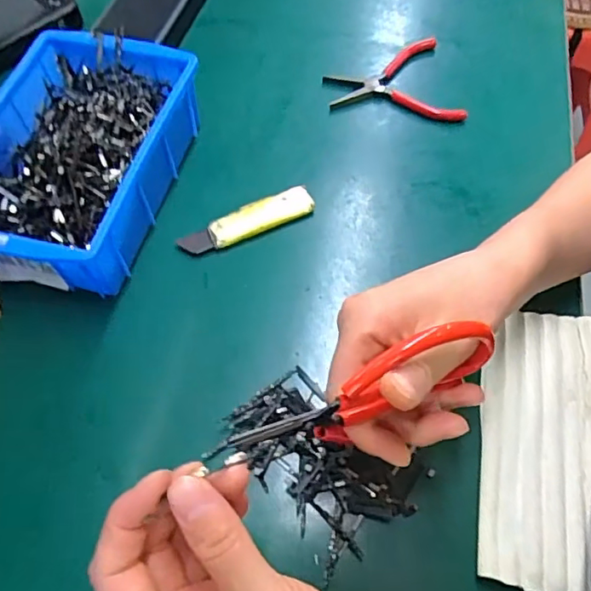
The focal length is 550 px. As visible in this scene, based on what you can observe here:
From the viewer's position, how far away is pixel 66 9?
1.741ft

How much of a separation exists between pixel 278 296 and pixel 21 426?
0.190 m

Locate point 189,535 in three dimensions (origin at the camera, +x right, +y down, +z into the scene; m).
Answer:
(-0.040, 0.089, 0.204)

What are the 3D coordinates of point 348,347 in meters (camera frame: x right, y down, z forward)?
(0.025, 0.025, 0.260)

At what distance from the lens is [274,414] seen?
0.342 meters

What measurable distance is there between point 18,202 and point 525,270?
343 mm

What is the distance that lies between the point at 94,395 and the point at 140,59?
265 mm

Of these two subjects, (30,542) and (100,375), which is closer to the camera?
(30,542)

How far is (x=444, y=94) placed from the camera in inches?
19.24

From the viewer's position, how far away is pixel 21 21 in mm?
528

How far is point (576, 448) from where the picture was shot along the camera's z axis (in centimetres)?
32.7

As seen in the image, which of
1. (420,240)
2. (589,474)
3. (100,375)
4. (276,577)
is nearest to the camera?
(276,577)

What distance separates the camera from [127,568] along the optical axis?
201 mm

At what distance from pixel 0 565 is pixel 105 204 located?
0.236m

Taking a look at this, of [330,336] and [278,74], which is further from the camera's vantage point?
[278,74]

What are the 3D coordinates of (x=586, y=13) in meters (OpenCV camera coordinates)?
(0.529, -0.514, 0.994)

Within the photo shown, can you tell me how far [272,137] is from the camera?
0.472m

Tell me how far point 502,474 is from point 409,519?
6.2cm

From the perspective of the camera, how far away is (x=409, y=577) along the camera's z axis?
0.307 metres

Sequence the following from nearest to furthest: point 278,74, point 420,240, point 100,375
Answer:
point 100,375 → point 420,240 → point 278,74

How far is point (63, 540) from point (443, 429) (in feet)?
0.772

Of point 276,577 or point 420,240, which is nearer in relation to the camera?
point 276,577

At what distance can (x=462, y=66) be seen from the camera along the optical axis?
1.666 ft
